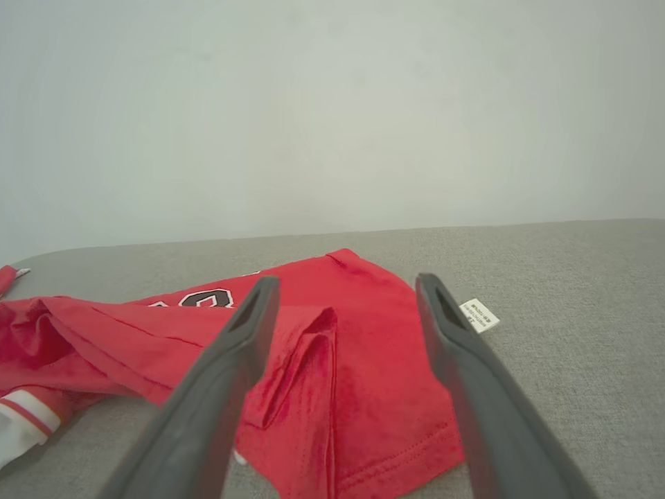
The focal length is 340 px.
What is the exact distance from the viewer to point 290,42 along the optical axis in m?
0.524

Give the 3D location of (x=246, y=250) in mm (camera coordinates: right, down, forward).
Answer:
(-109, 2, 448)

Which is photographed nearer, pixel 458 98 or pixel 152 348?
pixel 152 348

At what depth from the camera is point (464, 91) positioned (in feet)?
1.633

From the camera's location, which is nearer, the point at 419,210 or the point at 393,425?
the point at 393,425

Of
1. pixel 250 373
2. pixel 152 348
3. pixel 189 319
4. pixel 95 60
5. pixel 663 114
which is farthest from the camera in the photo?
pixel 95 60

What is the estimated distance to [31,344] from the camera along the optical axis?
0.856ft

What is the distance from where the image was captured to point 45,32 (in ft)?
1.958

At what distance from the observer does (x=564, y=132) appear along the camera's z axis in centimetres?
48.7

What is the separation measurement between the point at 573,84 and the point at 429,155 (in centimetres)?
21.8

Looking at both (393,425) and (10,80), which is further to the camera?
(10,80)

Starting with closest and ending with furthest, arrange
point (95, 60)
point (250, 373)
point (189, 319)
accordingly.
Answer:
point (250, 373) → point (189, 319) → point (95, 60)

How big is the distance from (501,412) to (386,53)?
543 millimetres

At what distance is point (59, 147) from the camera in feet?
2.237

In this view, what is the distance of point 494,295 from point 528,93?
364 millimetres

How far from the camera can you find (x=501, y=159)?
0.522m

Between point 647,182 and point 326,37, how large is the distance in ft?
1.758

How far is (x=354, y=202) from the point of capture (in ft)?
1.977

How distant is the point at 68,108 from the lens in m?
0.645

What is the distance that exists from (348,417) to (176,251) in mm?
376

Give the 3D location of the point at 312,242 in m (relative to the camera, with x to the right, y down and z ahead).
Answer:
(-0.025, -0.009, 0.441)

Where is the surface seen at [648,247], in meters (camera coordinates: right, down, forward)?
(0.331, -0.003, 0.321)

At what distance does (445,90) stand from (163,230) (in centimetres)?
57.8
